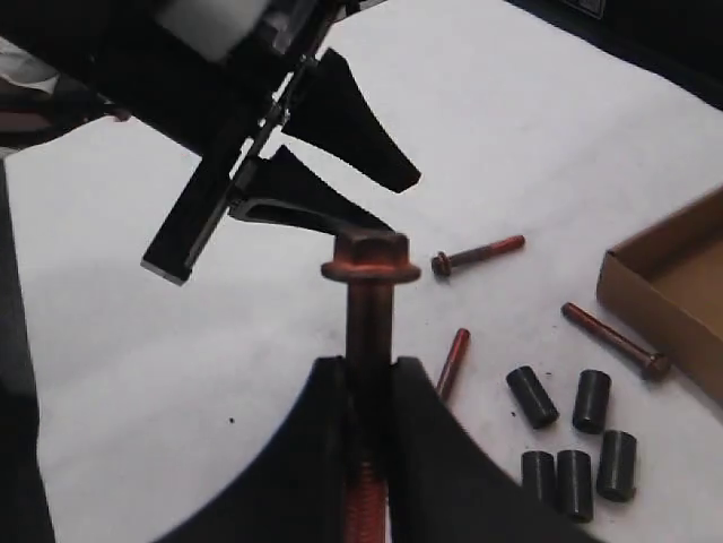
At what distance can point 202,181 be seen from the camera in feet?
0.687

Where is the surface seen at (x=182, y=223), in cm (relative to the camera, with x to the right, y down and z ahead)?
(-7.0, -0.9, 20.9)

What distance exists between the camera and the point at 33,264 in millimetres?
513

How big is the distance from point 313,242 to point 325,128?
253 mm

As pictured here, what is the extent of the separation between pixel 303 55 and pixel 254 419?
257 millimetres

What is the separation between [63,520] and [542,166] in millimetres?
448

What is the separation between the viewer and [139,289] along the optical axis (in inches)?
18.60

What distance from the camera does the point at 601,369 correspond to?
1.183 ft

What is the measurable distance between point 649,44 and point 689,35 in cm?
4.5

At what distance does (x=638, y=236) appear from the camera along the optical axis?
0.375 meters

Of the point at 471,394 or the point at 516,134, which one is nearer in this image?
the point at 471,394

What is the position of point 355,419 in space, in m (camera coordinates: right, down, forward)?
(-0.002, 0.032, 0.103)

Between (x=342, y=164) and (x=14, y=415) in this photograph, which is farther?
(x=342, y=164)

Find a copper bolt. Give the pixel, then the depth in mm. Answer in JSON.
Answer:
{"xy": [368, 306], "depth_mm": 104}

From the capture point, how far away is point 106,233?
1.725 ft

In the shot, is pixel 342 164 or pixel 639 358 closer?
pixel 639 358

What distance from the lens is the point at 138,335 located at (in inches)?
17.28

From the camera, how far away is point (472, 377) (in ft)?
1.219
